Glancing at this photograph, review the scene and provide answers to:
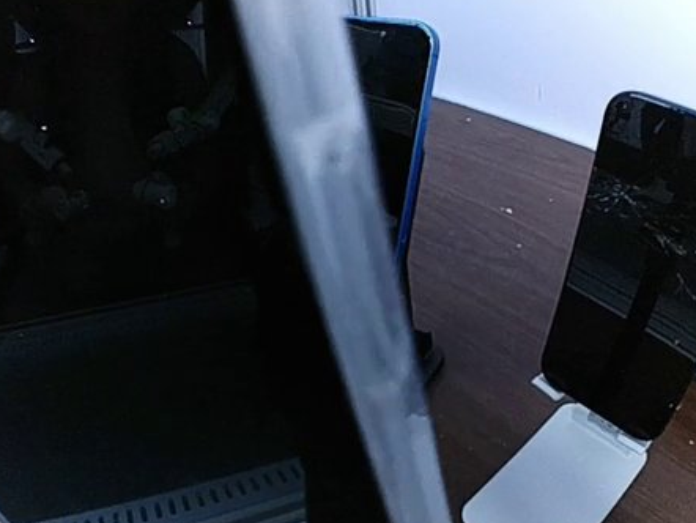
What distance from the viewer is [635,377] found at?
203 mm

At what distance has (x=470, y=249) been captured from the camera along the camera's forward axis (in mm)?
456

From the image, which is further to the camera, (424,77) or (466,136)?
(466,136)

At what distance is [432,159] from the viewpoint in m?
0.588

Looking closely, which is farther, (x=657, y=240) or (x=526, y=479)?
(x=526, y=479)

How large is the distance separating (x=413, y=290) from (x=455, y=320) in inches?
1.85

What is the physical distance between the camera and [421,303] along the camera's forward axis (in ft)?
1.351

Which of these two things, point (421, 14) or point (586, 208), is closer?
point (586, 208)

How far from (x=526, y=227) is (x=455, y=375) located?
18.6 centimetres

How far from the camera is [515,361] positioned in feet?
1.160

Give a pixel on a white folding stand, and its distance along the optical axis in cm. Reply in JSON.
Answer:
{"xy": [559, 495], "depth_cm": 26.4}

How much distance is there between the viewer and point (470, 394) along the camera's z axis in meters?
0.337

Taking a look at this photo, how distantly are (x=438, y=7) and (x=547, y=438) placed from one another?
606 millimetres

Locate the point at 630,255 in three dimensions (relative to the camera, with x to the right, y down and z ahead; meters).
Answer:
(0.112, -0.003, 0.191)

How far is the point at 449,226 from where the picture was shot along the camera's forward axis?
48.8 cm

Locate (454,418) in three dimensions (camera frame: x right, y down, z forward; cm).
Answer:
(6.6, 9.9, 32.3)

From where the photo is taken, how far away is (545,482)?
0.272 m

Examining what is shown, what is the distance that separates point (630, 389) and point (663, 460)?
11.6 cm
